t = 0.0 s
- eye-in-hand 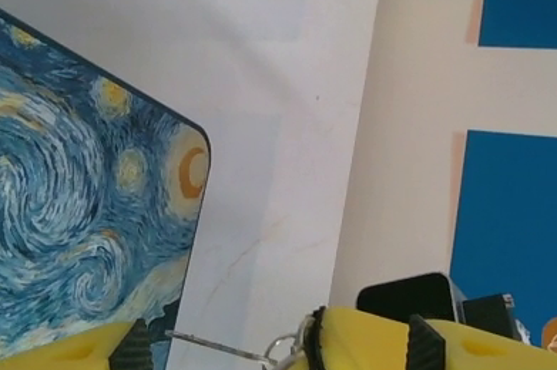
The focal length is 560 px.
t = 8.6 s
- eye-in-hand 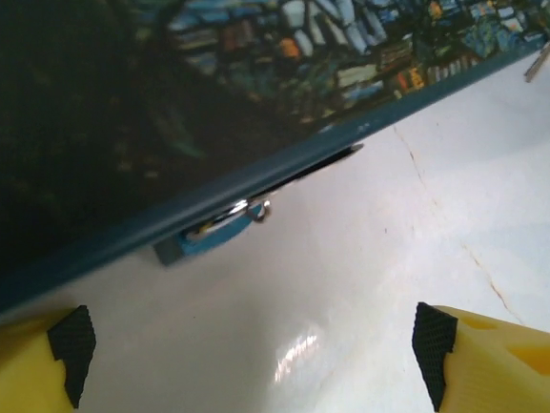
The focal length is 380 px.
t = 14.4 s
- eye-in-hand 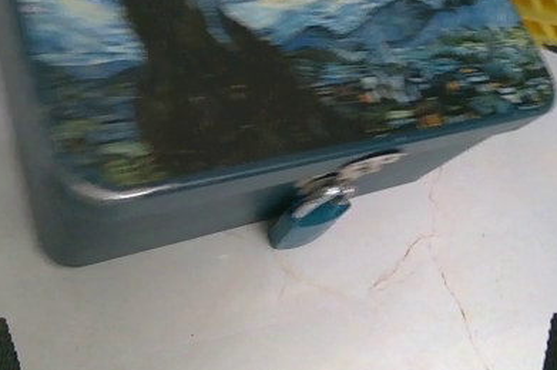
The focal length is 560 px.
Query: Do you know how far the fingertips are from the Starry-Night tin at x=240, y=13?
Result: roughly 3.5in
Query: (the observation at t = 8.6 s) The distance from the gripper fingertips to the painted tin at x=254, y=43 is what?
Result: About 2.8in from the painted tin at x=254, y=43.
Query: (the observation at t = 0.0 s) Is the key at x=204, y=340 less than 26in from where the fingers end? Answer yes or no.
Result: yes
